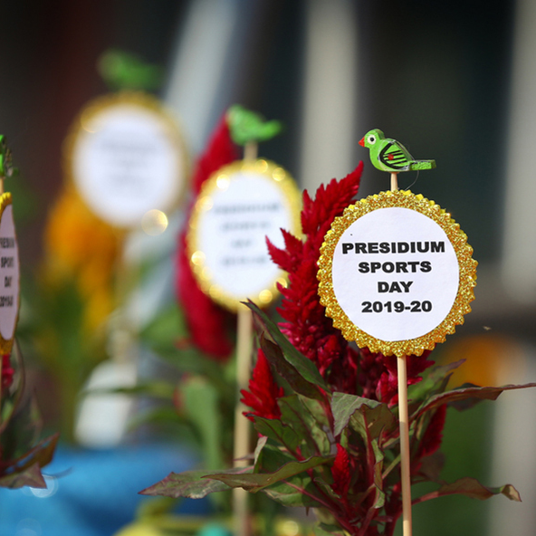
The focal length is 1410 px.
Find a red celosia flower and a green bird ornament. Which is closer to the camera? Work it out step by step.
Red celosia flower: pixel (186, 280), depth ≈ 85.3 cm
Green bird ornament: pixel (391, 154), depth ≈ 59.2 cm
Compare the depths: 59.2 < 85.3
Closer: green bird ornament
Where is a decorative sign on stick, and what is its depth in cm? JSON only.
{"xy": [396, 288], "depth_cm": 58.4}
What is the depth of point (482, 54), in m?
1.23
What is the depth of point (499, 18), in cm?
121.8
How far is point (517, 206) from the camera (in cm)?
120.4
